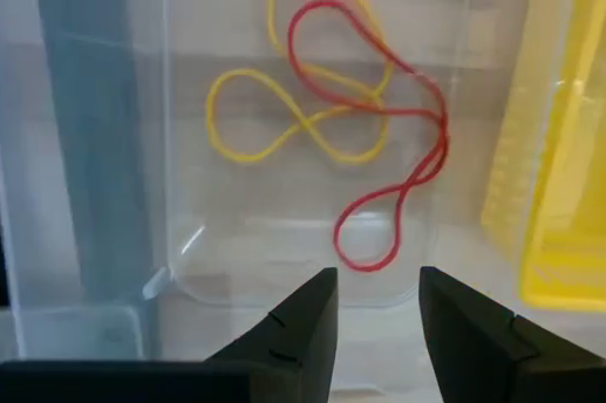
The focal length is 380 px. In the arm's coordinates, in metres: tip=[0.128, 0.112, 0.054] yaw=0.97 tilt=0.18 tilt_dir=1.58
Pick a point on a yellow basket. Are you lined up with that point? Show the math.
Yellow basket: at (603, 216)
Where the gripper would land: (348, 222)
Error right in the picture ≈ 0.129 m
Error up in the picture ≈ -0.003 m
Picture right, in the arm's axes = (cos(yaw), sin(yaw)) = (cos(0.97), sin(0.97)) = (0.565, 0.825)
Picture up, in the arm's axes = (-sin(yaw), cos(yaw)) = (-0.825, 0.565)
Move = error right * picture right + error up * picture up = 0.129 * (0.565, 0.825) + (-0.003) * (-0.825, 0.565) = (0.075, 0.105) m
Target = tip + move = (0.128, 0.112) + (0.075, 0.105) = (0.203, 0.217) m
Length of the move = sqrt(0.075^2 + 0.105^2) = 0.129 m
Lined up (within 0.02 m)? 0.129 >= 0.02, so no
